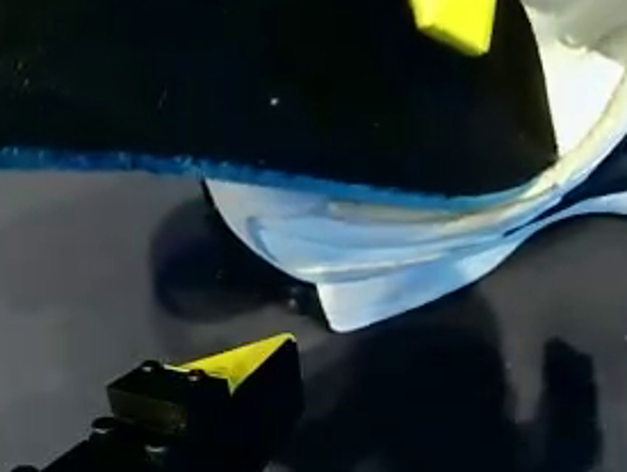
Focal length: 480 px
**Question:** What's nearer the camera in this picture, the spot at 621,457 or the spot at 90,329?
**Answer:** The spot at 621,457

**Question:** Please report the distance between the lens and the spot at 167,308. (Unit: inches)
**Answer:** 8.6 in

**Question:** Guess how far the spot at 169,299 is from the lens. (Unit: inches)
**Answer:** 8.6 in

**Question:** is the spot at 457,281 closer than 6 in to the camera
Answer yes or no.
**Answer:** No

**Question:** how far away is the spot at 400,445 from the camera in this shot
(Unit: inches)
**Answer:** 7.1 in

